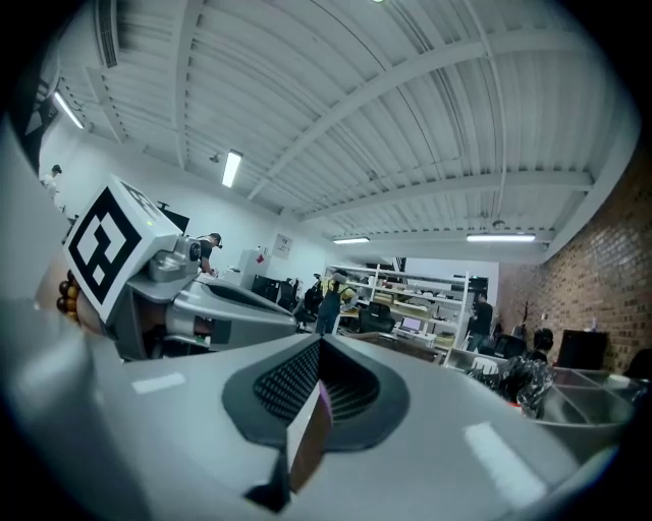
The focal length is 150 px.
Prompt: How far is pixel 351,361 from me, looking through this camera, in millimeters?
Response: 79 mm

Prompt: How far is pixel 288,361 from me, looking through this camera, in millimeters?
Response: 73 mm

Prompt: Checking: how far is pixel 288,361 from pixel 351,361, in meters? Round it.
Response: 0.04 m

